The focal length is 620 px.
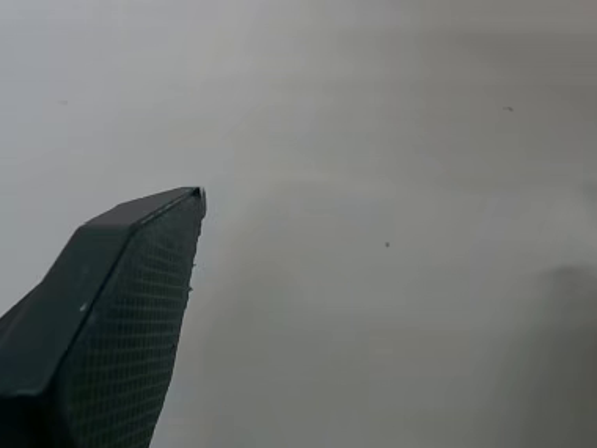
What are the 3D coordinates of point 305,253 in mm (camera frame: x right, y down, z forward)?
(1, 5, 112)

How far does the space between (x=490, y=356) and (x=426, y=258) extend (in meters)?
0.022

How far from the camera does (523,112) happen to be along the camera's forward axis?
133 mm

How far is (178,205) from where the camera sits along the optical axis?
0.091m

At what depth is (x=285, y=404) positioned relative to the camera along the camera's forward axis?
93 millimetres

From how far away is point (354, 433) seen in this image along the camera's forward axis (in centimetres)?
9.0

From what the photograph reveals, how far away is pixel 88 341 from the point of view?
64 mm

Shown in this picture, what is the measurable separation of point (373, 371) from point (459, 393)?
13 mm

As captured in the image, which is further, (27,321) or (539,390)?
(539,390)

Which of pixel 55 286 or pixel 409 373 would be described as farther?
pixel 409 373

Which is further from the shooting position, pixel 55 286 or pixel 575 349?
pixel 575 349

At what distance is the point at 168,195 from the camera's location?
0.093m

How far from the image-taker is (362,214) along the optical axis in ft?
0.386

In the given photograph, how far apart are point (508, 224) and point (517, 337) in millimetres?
24

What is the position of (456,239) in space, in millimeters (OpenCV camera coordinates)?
(29, 3, 111)

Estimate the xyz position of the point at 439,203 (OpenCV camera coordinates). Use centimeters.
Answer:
(2.7, -0.4, 11.8)

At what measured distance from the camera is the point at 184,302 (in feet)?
0.302

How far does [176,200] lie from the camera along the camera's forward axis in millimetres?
91

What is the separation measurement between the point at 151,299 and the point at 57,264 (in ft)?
0.045

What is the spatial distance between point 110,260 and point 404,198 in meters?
0.064

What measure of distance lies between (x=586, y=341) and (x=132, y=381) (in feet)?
0.219
